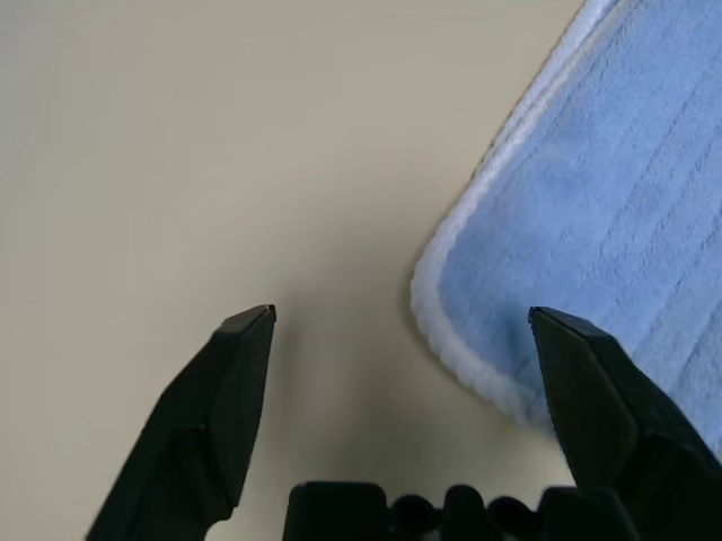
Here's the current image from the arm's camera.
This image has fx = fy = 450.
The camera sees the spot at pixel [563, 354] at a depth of 4.1 inches.
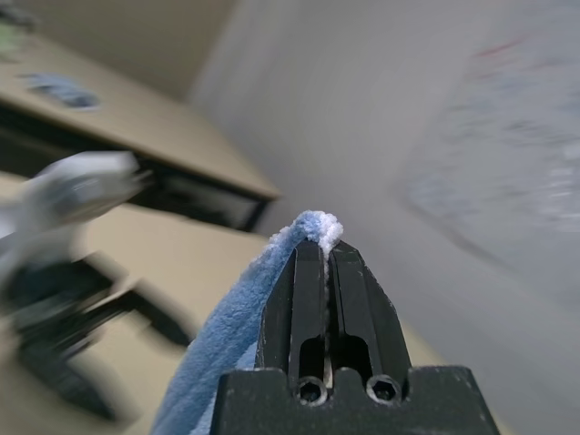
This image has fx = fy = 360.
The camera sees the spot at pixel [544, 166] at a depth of 31.0 inches.
